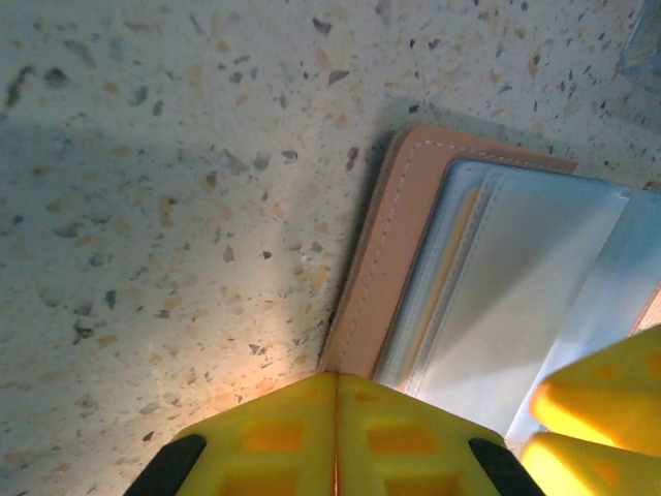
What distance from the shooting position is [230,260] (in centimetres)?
6.9

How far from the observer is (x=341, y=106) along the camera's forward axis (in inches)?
2.65

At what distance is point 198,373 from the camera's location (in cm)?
7.6

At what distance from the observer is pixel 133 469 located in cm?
7.8

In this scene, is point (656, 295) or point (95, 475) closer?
point (95, 475)

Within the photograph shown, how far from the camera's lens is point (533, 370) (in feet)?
0.43

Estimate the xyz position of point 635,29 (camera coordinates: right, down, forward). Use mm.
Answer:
(72, -52, 95)

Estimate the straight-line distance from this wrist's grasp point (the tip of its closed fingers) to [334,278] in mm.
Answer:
30

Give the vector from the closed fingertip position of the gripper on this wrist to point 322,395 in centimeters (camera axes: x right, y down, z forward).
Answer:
(-0.3, -0.6, -1.6)

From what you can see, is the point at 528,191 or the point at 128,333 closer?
the point at 128,333

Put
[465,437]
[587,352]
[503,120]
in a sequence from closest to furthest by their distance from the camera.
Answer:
[465,437], [503,120], [587,352]

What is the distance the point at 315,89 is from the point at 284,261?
31 millimetres

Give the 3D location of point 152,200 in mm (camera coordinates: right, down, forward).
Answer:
(-26, -7, 59)

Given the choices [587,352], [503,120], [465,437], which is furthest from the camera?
[587,352]

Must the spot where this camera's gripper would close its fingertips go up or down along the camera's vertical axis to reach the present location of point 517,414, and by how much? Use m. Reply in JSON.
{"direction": "down", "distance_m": 0.024}

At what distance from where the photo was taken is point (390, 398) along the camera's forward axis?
0.08m

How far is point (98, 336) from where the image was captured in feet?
0.21

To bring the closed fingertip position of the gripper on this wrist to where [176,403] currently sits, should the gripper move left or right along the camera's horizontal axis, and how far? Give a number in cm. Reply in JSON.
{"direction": "left", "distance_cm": 3.1}

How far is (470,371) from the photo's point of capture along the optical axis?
0.376ft

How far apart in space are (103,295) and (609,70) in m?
0.12

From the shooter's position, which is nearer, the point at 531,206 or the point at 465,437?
the point at 465,437

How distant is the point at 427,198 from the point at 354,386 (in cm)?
4.1

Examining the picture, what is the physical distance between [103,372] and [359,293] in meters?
0.05

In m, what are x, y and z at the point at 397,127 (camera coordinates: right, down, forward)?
(0.012, -0.022, 0.075)

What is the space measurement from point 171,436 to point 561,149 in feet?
0.37

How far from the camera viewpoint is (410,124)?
75 millimetres

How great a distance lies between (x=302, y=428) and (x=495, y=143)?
69 mm
